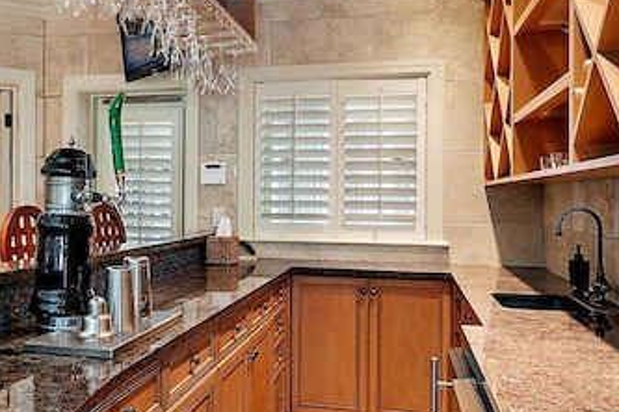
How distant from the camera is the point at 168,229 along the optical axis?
4.38 meters

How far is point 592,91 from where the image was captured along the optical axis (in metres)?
1.56

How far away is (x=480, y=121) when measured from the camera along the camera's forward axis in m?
3.72

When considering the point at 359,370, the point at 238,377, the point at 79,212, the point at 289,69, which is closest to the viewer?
the point at 79,212

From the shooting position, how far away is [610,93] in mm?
1393

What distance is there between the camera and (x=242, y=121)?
4069 mm

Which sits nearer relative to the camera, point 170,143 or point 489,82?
point 489,82

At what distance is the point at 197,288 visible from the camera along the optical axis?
8.98 ft

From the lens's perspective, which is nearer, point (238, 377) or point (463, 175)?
point (238, 377)

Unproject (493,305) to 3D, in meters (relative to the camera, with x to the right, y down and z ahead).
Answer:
(0.69, 0.38, 2.29)

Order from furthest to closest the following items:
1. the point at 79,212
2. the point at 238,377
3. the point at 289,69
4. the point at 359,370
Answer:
the point at 289,69 → the point at 359,370 → the point at 238,377 → the point at 79,212

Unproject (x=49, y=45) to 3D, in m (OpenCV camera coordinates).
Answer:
(-1.81, -1.11, 4.45)

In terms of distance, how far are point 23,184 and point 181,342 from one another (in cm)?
313

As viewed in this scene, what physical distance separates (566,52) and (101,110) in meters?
3.25

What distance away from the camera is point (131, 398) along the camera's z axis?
56.5 inches

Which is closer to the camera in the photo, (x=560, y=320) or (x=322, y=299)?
(x=560, y=320)

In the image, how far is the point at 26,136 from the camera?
438cm

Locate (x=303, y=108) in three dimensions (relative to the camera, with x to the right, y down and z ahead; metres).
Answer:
(-0.03, -0.61, 3.98)

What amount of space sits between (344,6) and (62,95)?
205 centimetres

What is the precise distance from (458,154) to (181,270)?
177 centimetres

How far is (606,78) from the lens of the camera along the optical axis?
1424mm

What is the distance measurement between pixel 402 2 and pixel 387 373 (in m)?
2.22

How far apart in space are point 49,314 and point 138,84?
2.80m
